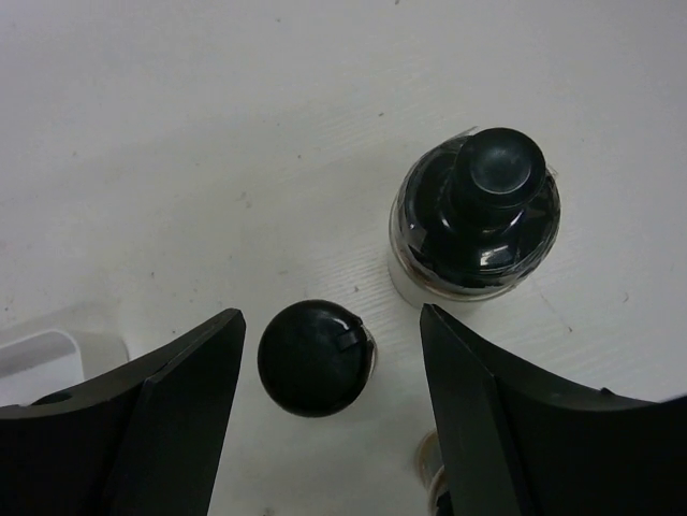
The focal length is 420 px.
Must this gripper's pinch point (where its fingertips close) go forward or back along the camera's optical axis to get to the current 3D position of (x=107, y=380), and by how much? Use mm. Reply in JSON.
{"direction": "back", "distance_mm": 64}

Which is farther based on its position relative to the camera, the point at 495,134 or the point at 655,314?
the point at 655,314

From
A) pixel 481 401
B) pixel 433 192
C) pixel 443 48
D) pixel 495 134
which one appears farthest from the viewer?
pixel 443 48

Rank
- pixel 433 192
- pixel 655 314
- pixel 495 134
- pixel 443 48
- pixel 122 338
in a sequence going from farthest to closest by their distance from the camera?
pixel 443 48 → pixel 122 338 → pixel 655 314 → pixel 433 192 → pixel 495 134

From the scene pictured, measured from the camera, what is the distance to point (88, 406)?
0.07 metres

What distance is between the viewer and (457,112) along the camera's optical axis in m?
0.28

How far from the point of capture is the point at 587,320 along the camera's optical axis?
0.791 feet

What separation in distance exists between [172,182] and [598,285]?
277 millimetres

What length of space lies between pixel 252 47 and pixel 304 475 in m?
0.29

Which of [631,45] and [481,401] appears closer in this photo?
[481,401]

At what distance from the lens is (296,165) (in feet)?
0.92

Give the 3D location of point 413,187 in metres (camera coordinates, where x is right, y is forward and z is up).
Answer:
(0.025, 0.154, 0.027)

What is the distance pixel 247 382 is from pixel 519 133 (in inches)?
7.94

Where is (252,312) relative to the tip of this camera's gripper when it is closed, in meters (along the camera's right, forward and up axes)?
(-0.052, 0.112, -0.012)

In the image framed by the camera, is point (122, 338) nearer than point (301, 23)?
Yes

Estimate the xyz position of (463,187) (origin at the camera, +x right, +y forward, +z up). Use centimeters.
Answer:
(3.5, 12.5, 2.2)

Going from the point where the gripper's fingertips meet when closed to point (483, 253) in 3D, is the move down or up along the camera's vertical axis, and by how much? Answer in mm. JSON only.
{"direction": "up", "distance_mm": 22}

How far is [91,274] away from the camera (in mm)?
276

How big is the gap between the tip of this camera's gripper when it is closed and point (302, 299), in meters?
0.11

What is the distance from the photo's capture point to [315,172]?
0.28 metres

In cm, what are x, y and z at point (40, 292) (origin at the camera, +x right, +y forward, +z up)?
(-20.2, 27.7, -2.1)

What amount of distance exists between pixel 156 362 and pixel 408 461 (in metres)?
0.18

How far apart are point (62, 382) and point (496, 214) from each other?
0.27 metres

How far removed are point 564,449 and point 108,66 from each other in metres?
0.37

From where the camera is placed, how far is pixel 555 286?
0.810 feet

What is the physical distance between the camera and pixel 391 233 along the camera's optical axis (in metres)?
0.18

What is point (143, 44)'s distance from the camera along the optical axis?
12.31 inches
